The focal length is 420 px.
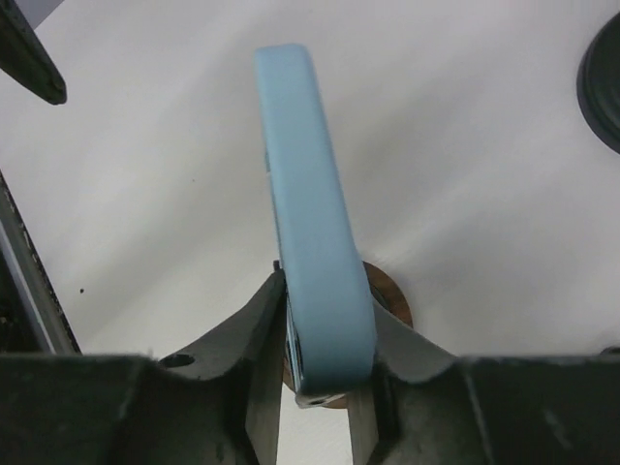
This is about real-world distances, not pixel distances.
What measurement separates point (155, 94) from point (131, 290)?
16.8 centimetres

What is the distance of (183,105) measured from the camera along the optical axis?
351mm

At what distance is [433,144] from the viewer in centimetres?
27.8

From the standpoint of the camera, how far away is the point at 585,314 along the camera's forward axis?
231mm

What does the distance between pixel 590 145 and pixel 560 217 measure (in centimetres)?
4.8

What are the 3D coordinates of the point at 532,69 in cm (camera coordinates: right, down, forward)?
(14.5, -10.6, 26.7)

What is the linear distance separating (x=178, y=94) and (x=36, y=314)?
22.2cm

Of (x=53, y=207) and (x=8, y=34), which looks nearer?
(x=8, y=34)

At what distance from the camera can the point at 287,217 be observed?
0.08 meters

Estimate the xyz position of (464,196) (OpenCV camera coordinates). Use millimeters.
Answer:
(99, -23, 265)

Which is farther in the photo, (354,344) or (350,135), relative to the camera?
(350,135)

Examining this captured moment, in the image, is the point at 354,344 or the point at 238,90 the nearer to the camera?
the point at 354,344

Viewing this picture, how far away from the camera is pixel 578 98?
0.25m

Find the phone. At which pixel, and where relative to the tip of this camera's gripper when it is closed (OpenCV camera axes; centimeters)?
(312, 194), offset (-0.1, -2.5, -6.2)

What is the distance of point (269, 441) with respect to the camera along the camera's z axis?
98 millimetres

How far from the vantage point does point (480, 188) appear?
263mm

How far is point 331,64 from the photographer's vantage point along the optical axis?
31.4 cm

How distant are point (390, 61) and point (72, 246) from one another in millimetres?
300
